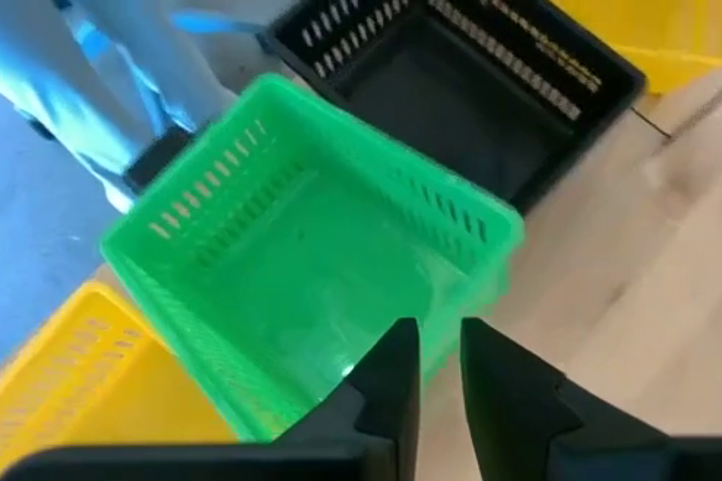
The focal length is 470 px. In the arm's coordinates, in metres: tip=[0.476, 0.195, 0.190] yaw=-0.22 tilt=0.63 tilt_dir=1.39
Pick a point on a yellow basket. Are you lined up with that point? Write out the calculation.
Yellow basket: pixel (94, 388)
Spot straight below the gripper: (426, 371)
Error right in the image ≈ -0.176 m
Error up in the image ≈ -0.012 m
Image right, in the arm's axes = (cos(yaw), sin(yaw)) = (cos(-0.22), sin(-0.22)) = (0.976, -0.218)
Image up, in the arm's axes = (-sin(yaw), cos(yaw)) = (0.218, 0.976)
Move = error right · image right + error up · image up = -0.176 · (0.976, -0.218) + (-0.012) · (0.218, 0.976) = (-0.174, 0.027) m
Target = tip + move = (0.476, 0.195) + (-0.174, 0.027) = (0.302, 0.222) m
Length of the move = √((-0.174)² + 0.027²) = 0.176 m
Lined up (within 0.02 m)? 0.176 ≥ 0.02, so no
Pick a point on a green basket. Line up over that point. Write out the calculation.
Green basket: pixel (304, 234)
Spot straight below the gripper: (426, 371)
Error right in the image ≈ -0.069 m
Error up in the image ≈ 0.074 m
Image right, in the arm's axes = (cos(yaw), sin(yaw)) = (cos(-0.22), sin(-0.22)) = (0.976, -0.218)
Image up, in the arm's axes = (-sin(yaw), cos(yaw)) = (0.218, 0.976)
Move = error right · image right + error up · image up = -0.069 · (0.976, -0.218) + 0.074 · (0.218, 0.976) = (-0.051, 0.087) m
Target = tip + move = (0.476, 0.195) + (-0.051, 0.087) = (0.425, 0.282) m
Length of the move = √((-0.051)² + 0.087²) = 0.101 m
Already lined up (within 0.02 m)? 0.101 ≥ 0.02, so no
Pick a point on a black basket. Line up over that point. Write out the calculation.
Black basket: pixel (480, 78)
Spot straight below the gripper: (426, 371)
Error right in the image ≈ 0.033 m
Error up in the image ≈ 0.169 m
Image right, in the arm's axes = (cos(yaw), sin(yaw)) = (cos(-0.22), sin(-0.22)) = (0.976, -0.218)
Image up, in the arm's axes = (-sin(yaw), cos(yaw)) = (0.218, 0.976)
Move = error right · image right + error up · image up = 0.033 · (0.976, -0.218) + 0.169 · (0.218, 0.976) = (0.069, 0.158) m
Target = tip + move = (0.476, 0.195) + (0.069, 0.158) = (0.545, 0.353) m
Length of the move = √(0.069² + 0.158²) = 0.172 m
Already lined up (within 0.02 m)? 0.172 ≥ 0.02, so no
